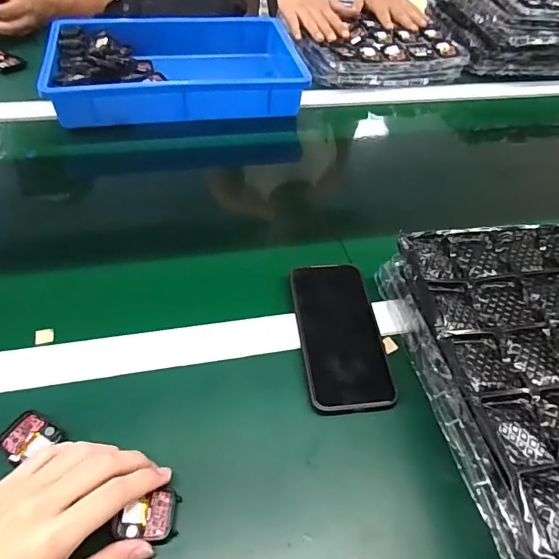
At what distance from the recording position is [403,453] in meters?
0.39

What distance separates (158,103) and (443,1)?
0.63m

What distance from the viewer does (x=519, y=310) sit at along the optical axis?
42.2cm

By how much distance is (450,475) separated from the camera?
383 mm

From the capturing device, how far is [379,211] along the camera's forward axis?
57.48 inches

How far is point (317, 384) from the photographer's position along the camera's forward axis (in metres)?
0.42

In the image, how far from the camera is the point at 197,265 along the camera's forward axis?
0.58 m

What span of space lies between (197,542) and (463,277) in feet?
1.03

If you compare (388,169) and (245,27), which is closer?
(245,27)

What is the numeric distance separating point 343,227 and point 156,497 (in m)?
1.17

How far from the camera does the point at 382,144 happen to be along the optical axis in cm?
139.1

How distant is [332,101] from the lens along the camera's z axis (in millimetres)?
822

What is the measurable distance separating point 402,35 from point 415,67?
8.0 centimetres

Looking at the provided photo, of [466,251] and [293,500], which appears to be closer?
[293,500]

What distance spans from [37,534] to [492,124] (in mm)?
979

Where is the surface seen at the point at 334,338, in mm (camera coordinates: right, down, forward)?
(52, 56, 453)

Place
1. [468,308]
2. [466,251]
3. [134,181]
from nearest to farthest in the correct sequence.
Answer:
[468,308], [466,251], [134,181]

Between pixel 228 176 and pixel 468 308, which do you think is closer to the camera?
pixel 468 308

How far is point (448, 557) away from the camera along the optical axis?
0.35 m

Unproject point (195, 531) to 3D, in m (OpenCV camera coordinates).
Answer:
(-0.062, 0.186, 0.347)

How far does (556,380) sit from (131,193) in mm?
1095

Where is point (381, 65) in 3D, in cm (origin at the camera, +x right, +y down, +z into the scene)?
(16.9, -35.6, 78.2)

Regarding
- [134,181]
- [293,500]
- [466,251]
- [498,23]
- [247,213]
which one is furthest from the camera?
[247,213]
